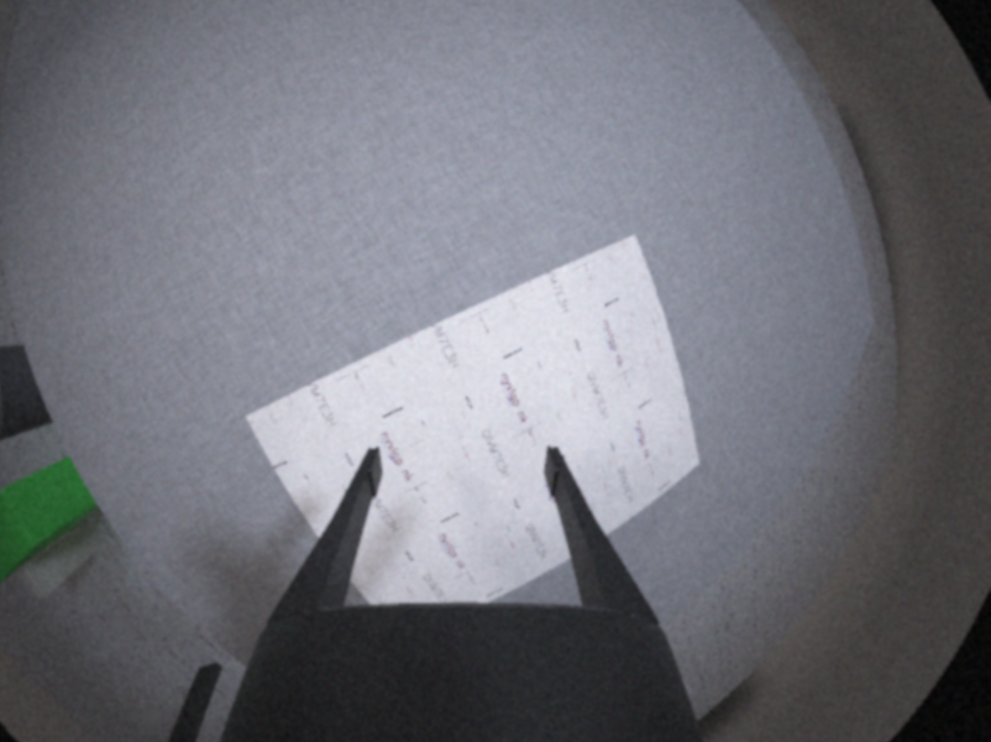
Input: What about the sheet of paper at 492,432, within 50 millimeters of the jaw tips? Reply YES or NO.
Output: NO.
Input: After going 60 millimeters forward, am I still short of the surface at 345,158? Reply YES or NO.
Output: YES.
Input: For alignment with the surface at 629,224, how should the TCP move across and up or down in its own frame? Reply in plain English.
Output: The alignment correction needed for the surface at 629,224 in the tool frame is 124 millimeters to the right and 87 millimeters up.
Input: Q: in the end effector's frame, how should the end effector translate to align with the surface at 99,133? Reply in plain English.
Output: The in-plane displacement between the gripper axis and the surface at 99,133 amounts to 293 millimeters to the left and 192 millimeters up.
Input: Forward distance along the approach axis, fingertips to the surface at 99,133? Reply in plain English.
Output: Only counting the approach direction, the surface at 99,133 is forward of the fingertip plane by 95 millimeters.
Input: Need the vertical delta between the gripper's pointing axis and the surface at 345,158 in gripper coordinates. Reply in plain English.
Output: In the end effector's frame, the surface at 345,158's up/down displacement from the approach line is 126 millimeters up.
